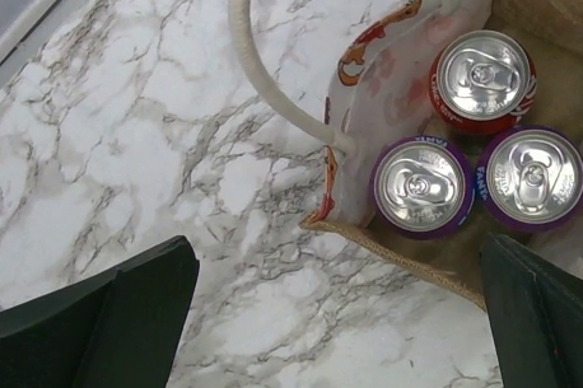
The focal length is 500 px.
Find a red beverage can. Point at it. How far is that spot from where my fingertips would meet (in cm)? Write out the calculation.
Where the fingertips would meet: pixel (336, 246), depth ≈ 14.9 cm
Red beverage can: pixel (481, 76), depth ≈ 29.2 cm
Forward = object depth - fingertip depth = 29.2 - 14.9 = 14.3 cm
Right of the fingertips ≈ 7.8 cm
Down from the fingertips ≈ -8.2 cm
Straight-line distance = √(forward² + right² + down²) = √(14.3² + 7.8² + (-8.2)²) = 18.2 cm
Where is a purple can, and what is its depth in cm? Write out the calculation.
Position in the image: (423, 191)
Edge pixels: (386, 149), (461, 225)
Span in the image = √((461 - 386)² + (225 - 149)²) = 107 px
Real span ≈ 6.4 cm
Depth = focal length × real span / span in the image = 500 × 6.4 / 107 = 29.9 cm
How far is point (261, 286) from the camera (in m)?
0.43
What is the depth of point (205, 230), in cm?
44.4
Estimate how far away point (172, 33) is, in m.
0.47
